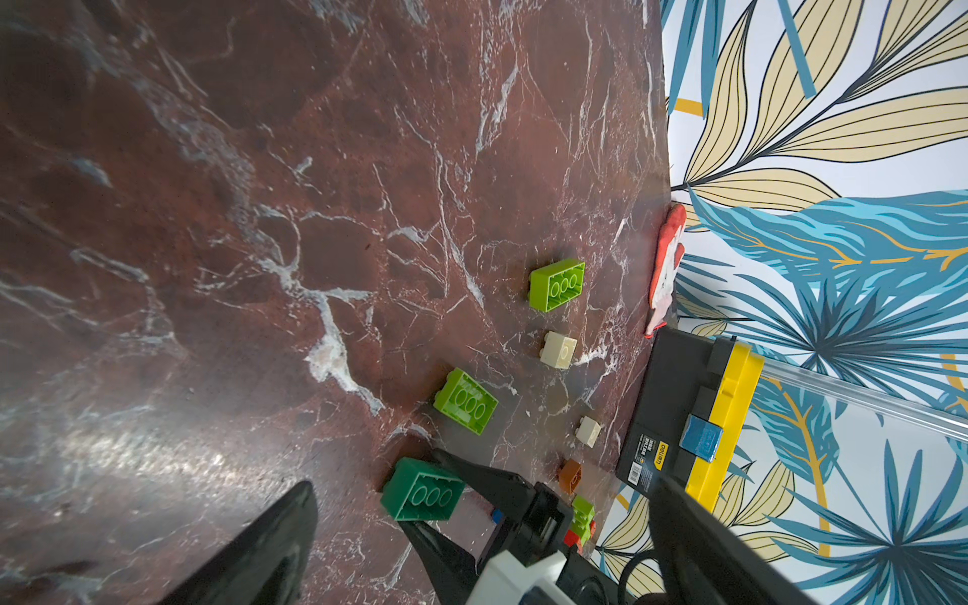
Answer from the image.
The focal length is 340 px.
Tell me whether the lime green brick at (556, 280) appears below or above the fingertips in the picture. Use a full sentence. In the picture, the lime green brick at (556, 280) is above the fingertips.
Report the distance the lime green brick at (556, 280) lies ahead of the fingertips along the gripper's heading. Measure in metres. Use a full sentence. The approach-axis offset between the TCP and the lime green brick at (556, 280) is 0.227 metres.
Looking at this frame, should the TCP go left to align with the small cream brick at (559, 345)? No.
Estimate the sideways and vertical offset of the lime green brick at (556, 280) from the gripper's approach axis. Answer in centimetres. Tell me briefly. Shift 6.8 centimetres to the right and 3.8 centimetres down.
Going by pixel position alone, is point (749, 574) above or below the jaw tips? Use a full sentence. Point (749, 574) appears below the jaw tips in the photo.
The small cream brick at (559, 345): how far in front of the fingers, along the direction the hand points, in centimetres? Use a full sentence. Along the gripper's pointing direction, the small cream brick at (559, 345) lies ahead of the fingertips by 22.9 centimetres.
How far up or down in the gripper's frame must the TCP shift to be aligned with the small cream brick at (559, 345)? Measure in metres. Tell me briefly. You'd move 0.107 metres down.
